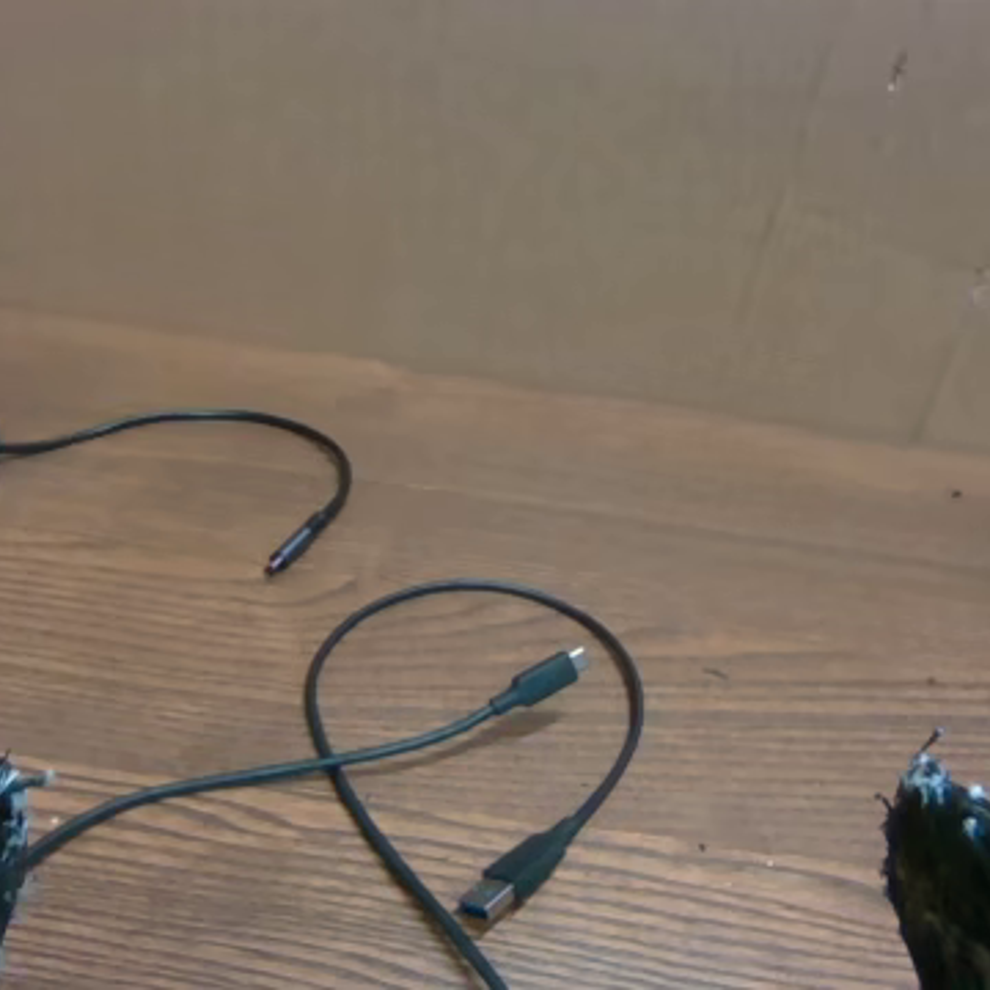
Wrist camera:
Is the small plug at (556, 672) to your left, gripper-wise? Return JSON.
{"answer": false}
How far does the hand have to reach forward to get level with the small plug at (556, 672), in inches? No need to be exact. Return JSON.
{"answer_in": 8}
